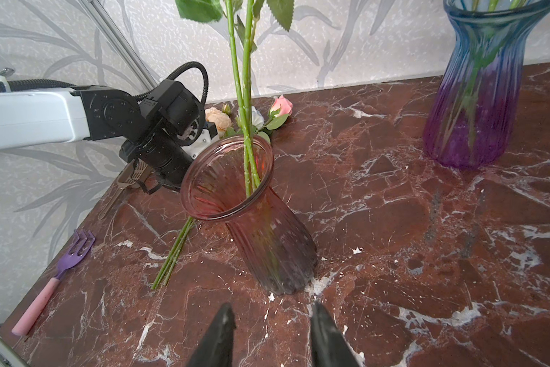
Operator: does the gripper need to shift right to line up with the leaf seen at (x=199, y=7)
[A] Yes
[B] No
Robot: [B] No
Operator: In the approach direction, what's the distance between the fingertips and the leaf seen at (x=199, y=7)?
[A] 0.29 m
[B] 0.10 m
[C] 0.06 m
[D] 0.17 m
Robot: [D] 0.17 m
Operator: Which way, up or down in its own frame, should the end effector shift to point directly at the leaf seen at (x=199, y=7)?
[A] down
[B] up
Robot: [B] up
